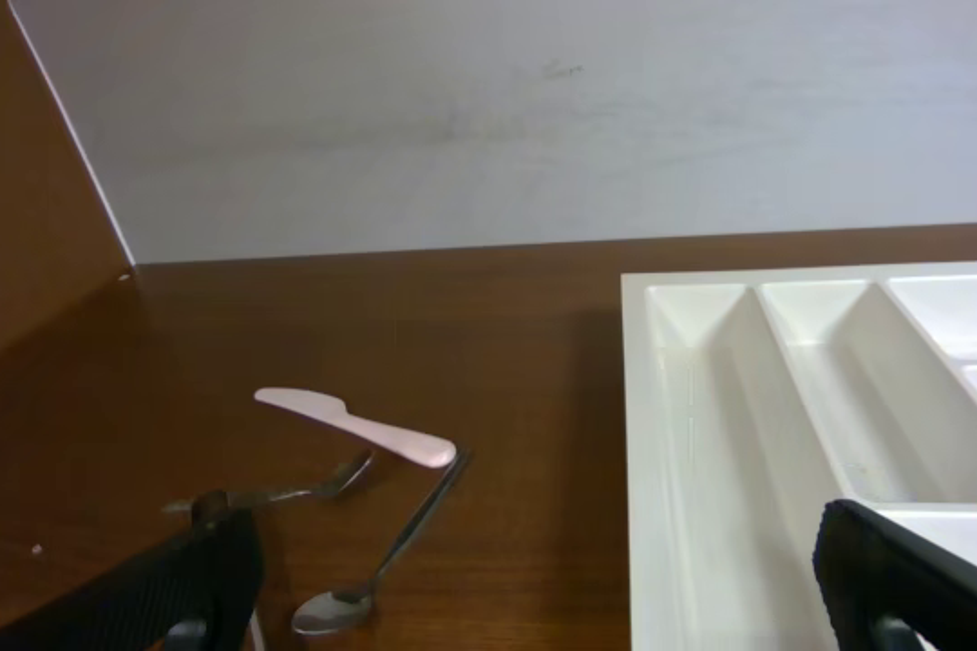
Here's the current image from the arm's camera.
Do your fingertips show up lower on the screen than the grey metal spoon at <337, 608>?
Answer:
no
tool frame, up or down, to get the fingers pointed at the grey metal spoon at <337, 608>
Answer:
down
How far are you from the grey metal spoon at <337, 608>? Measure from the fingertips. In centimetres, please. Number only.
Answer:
22.0
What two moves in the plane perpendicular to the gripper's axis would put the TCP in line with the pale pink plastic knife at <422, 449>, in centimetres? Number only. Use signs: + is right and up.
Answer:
(-7.4, -15.4)
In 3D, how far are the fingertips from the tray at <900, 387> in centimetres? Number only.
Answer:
33.4
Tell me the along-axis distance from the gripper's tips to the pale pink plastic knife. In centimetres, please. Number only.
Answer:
22.0
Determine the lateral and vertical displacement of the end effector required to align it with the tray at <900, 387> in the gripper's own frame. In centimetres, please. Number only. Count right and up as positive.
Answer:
(21.5, -11.5)
